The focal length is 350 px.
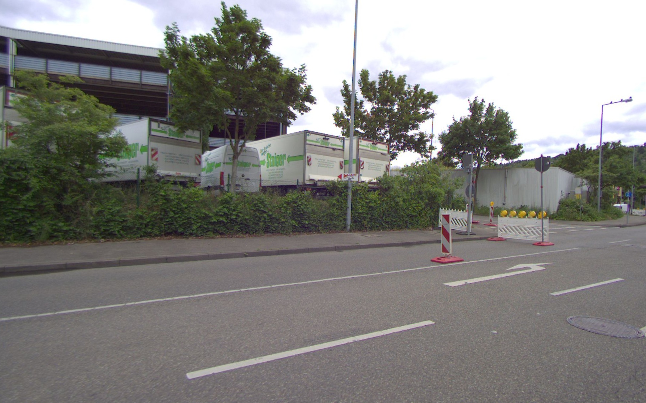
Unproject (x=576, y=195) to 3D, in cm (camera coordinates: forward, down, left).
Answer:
(3449, -59, -2531)

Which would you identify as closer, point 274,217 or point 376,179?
point 274,217

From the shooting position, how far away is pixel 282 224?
534 inches

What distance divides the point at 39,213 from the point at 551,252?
1489 cm

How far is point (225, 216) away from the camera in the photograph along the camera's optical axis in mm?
12376

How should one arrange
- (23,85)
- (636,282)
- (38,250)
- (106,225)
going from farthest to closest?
(23,85) > (106,225) > (38,250) > (636,282)

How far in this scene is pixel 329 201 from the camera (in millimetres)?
14821

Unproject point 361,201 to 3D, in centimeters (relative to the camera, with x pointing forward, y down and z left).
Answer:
(1569, -2, -172)

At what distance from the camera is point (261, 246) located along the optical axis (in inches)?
393

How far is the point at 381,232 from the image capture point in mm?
14212

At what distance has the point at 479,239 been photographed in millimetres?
13794

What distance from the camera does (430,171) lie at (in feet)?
63.4

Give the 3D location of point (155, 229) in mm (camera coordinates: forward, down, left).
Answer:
(11288, 872, 5387)

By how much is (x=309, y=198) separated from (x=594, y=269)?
9.40 m

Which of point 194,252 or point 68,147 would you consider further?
point 68,147

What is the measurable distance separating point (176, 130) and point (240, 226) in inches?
196

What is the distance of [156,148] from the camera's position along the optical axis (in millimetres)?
13574

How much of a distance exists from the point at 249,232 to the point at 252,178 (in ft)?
14.1

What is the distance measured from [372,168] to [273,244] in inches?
393

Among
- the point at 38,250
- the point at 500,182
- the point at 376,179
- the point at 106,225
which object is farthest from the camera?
the point at 500,182

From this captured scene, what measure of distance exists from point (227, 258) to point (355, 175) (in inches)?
306

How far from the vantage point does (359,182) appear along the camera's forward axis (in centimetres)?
1566

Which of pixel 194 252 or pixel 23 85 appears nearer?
pixel 194 252
